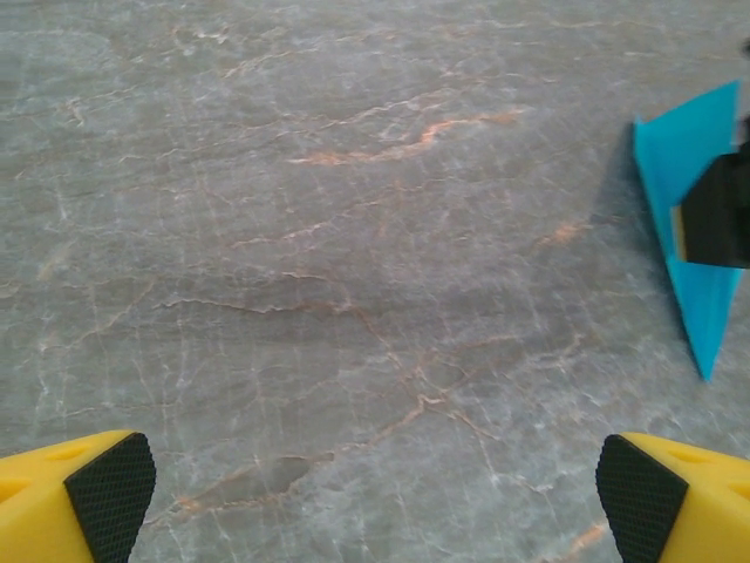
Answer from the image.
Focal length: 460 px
how far left or right do the fingers have to go to be in line with the plane seen at (691, 235)
No need to be exact.
7 inches to the right
How far is it, along the gripper's heading, from the fingertips to the plane seen at (691, 235)? No need to be exact.
7 inches
